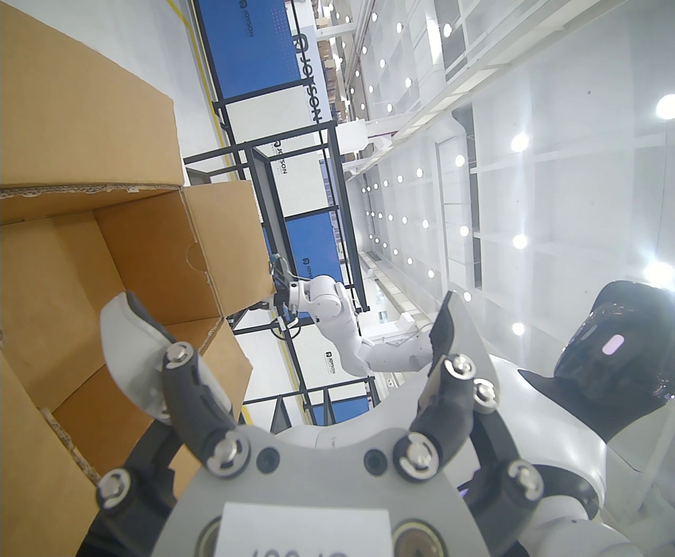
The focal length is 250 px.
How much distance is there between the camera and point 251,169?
97.7 centimetres

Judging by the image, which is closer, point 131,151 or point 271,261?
point 131,151

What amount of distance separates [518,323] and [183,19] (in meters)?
6.854

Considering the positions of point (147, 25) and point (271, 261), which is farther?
point (147, 25)

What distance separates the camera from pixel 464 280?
237.41 inches

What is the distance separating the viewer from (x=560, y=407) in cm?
36.9

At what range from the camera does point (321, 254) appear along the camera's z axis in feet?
10.628

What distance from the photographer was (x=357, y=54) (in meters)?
5.948

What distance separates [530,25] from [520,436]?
5527 mm

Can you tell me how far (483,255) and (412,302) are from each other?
89.82 inches

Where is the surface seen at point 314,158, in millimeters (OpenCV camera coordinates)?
(-99, -1433, 2889)

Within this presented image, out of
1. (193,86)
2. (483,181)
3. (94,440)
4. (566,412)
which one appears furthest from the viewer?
(483,181)

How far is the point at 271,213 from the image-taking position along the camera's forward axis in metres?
1.119

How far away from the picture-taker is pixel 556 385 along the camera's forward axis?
41.4 cm

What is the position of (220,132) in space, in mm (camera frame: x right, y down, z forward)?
(-1116, -1637, 2692)

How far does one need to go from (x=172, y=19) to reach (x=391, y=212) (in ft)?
21.048

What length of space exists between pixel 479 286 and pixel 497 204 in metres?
1.861

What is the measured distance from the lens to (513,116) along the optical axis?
4282 mm

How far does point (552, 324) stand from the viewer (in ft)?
14.369

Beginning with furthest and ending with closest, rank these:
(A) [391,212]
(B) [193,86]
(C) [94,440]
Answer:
(A) [391,212] > (B) [193,86] > (C) [94,440]

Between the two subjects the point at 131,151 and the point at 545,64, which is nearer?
the point at 131,151

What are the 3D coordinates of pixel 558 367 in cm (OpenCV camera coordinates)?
(43.5, 15.6, 44.0)

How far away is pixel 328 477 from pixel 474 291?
682.7cm
